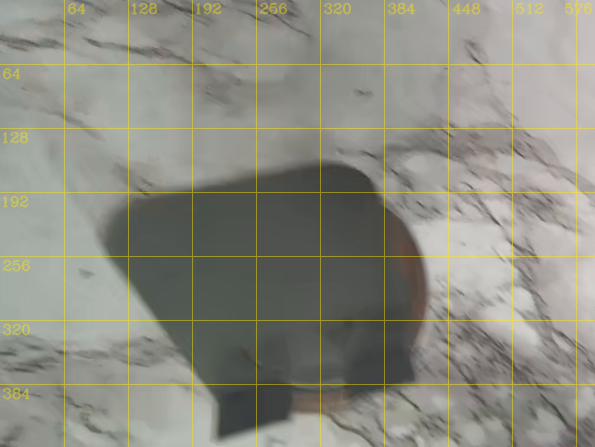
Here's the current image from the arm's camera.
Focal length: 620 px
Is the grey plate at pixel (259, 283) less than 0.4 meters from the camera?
Yes
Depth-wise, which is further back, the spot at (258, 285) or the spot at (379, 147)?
The spot at (379, 147)
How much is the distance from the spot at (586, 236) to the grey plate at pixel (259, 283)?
0.181 meters
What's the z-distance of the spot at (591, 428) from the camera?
0.292 meters
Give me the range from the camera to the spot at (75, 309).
0.316 meters
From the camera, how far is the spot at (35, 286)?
0.318 meters
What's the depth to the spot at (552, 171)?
0.292 meters
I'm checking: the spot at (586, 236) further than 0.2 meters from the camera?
Yes
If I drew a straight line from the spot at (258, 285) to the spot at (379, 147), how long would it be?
0.129 meters
